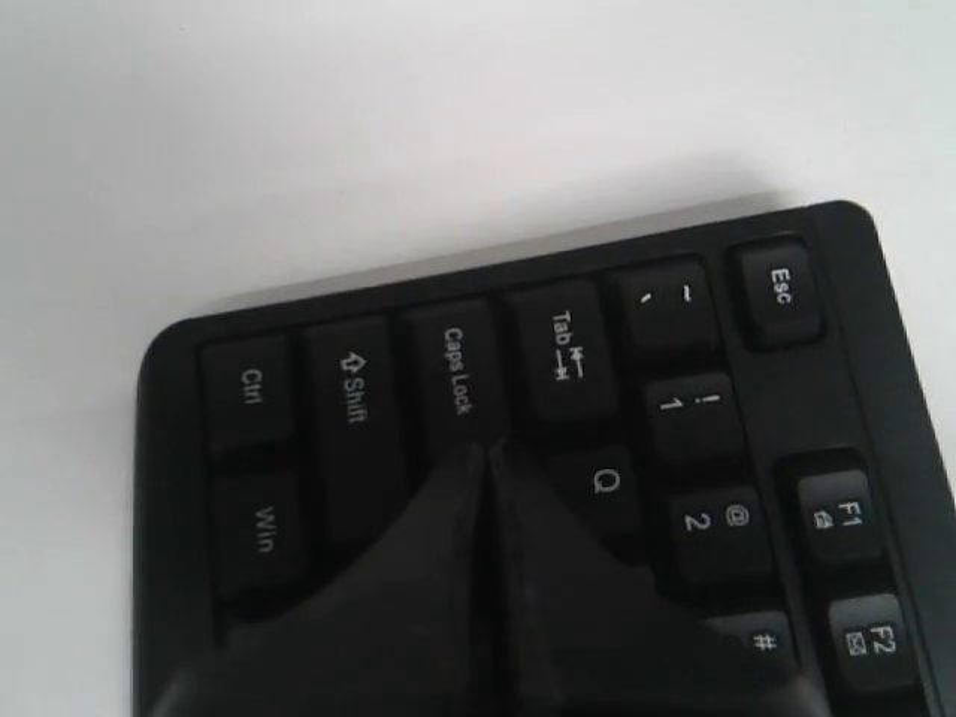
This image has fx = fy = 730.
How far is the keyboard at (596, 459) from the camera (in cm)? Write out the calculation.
Actual size ~ 13.9 cm
Opposite edges: (136, 459), (940, 459)
Size in the image = 940 - 136 = 804 px
Depth = focal length * actual size / size in the image = 730 * 13.9 / 804 = 12.6 cm
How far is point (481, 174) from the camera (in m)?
0.155
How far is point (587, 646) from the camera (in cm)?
6.0
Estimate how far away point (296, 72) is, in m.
0.163
